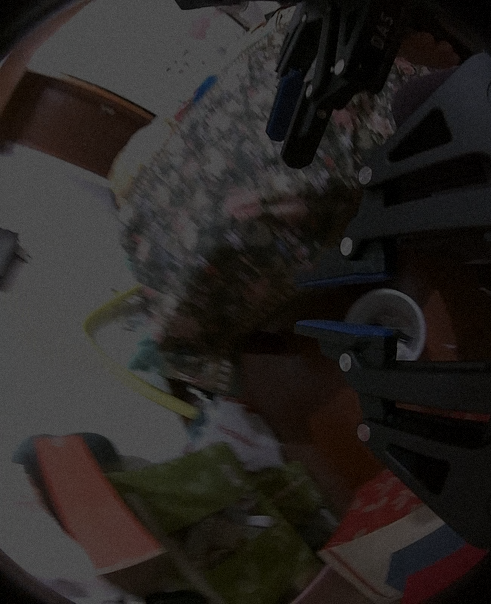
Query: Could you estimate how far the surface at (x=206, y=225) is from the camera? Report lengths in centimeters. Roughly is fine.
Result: roughly 35 cm
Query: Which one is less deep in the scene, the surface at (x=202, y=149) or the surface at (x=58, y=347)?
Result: the surface at (x=202, y=149)
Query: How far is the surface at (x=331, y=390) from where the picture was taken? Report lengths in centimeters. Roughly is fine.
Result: roughly 64 cm
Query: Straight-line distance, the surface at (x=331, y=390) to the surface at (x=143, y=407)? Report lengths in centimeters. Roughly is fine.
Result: roughly 74 cm
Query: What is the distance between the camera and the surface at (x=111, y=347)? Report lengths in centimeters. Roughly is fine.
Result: roughly 94 cm
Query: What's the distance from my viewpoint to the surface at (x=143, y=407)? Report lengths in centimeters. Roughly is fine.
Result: roughly 84 cm
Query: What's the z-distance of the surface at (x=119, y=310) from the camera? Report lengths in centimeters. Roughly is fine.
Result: roughly 114 cm
